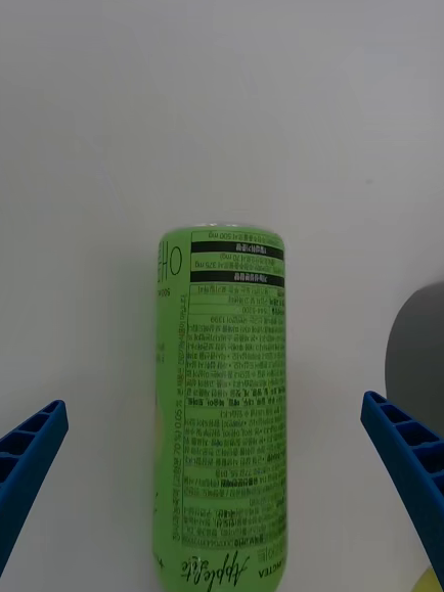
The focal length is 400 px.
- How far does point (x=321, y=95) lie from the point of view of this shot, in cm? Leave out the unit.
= 30.0
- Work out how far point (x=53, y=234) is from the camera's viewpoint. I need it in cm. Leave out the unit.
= 19.9
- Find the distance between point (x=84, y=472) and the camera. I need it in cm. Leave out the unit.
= 19.4
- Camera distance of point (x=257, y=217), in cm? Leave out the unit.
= 26.0
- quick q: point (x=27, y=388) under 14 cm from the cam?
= no
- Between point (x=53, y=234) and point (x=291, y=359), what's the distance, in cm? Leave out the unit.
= 15.9
